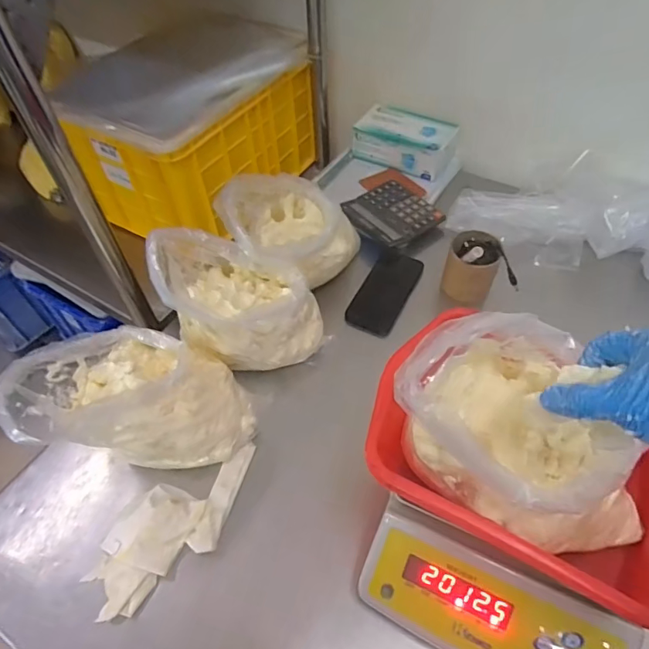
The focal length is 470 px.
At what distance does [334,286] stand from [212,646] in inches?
21.34

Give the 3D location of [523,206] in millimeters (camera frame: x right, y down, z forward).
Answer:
(355, -210, 837)

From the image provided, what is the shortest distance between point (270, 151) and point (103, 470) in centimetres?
72.0

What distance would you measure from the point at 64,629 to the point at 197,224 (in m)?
0.68

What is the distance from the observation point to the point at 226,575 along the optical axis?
0.55m

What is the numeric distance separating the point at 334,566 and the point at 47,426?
13.71 inches

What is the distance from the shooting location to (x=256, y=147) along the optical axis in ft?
3.19

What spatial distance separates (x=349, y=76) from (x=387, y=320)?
28.13 inches

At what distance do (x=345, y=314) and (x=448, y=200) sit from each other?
365 mm

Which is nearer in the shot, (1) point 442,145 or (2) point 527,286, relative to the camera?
(2) point 527,286

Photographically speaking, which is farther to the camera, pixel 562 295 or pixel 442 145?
pixel 442 145

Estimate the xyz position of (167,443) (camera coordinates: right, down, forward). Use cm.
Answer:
(-18.4, 13.8, 54.7)

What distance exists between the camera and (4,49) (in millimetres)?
495

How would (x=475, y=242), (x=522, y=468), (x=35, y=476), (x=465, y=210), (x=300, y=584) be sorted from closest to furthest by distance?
(x=522, y=468) < (x=300, y=584) < (x=35, y=476) < (x=475, y=242) < (x=465, y=210)

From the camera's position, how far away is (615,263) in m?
0.77

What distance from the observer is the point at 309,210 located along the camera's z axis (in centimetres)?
77.8

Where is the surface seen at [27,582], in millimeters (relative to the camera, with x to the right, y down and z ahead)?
(-348, 302, 548)

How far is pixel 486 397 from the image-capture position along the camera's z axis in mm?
429

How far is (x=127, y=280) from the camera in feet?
2.54

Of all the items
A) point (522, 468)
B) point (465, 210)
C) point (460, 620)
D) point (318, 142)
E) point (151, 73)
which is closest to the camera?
point (522, 468)

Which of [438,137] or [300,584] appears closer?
[300,584]

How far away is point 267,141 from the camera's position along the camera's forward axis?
3.281ft

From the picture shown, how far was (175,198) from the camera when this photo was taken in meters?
0.88
